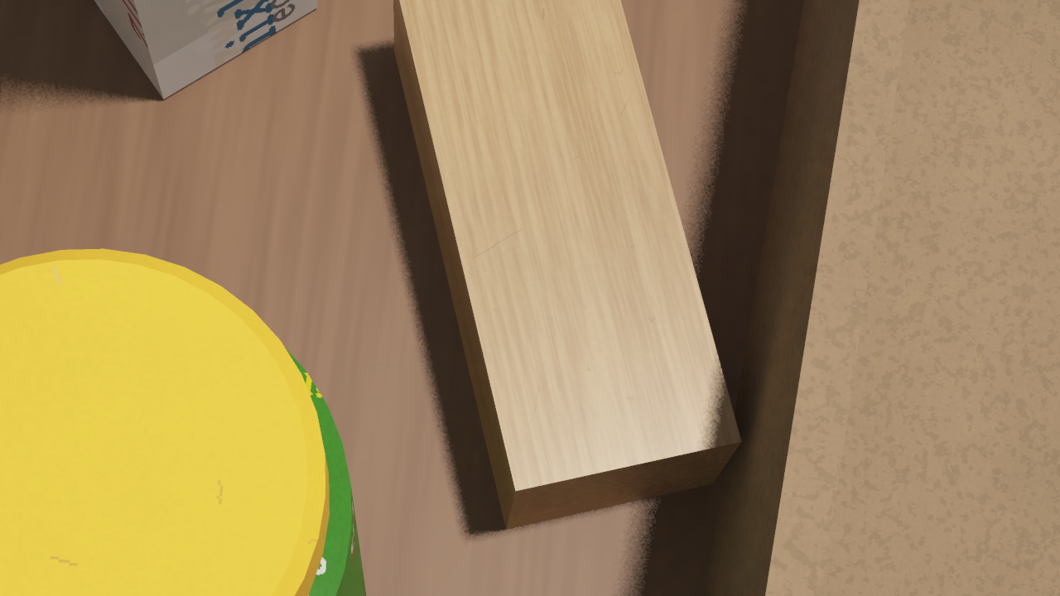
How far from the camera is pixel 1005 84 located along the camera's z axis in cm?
38.4

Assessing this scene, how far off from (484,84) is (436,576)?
0.296 feet

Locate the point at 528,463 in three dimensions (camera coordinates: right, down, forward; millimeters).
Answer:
(0, 28, 323)

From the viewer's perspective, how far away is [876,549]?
1.159ft

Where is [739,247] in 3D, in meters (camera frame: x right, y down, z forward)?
(0.041, -0.010, 0.373)

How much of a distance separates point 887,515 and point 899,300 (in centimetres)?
4.2

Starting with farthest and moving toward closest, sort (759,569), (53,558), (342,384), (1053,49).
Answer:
(1053,49), (342,384), (759,569), (53,558)

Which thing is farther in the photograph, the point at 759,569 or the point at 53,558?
the point at 759,569

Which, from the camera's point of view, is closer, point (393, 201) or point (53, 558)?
point (53, 558)

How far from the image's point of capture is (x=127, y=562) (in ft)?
0.705

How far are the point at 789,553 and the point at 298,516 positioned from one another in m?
0.089

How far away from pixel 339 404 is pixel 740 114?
0.325 feet

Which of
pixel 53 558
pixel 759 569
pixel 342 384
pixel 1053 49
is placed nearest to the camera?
pixel 53 558

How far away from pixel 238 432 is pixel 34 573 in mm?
27

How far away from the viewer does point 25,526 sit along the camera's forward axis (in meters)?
0.216

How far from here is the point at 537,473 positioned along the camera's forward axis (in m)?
0.323

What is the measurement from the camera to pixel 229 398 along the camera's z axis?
0.221 m

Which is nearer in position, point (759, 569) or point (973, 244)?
point (759, 569)

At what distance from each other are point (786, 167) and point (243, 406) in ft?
0.545

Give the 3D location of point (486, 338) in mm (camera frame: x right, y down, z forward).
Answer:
(-7, 7, 329)

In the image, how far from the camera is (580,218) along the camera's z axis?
1.107ft

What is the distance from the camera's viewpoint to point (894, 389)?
363mm

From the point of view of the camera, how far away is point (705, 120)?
0.381 metres
